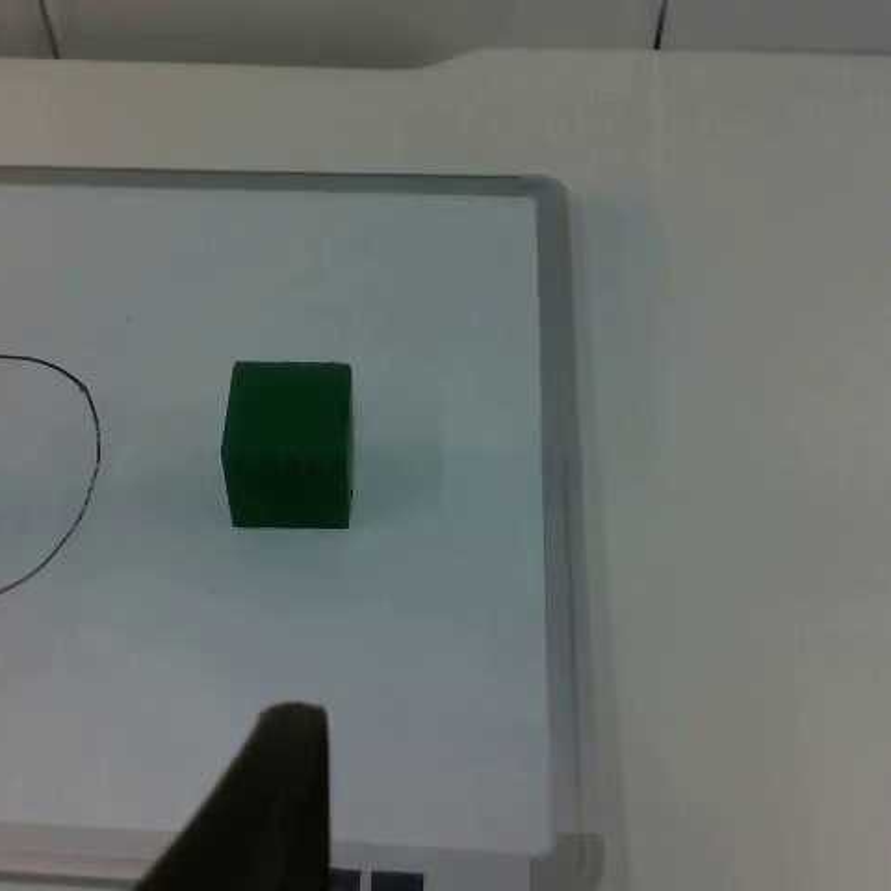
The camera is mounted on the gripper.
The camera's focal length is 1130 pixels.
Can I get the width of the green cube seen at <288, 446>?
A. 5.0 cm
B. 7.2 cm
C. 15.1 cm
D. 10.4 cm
A.
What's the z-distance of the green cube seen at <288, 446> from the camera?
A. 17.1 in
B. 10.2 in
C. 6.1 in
A.
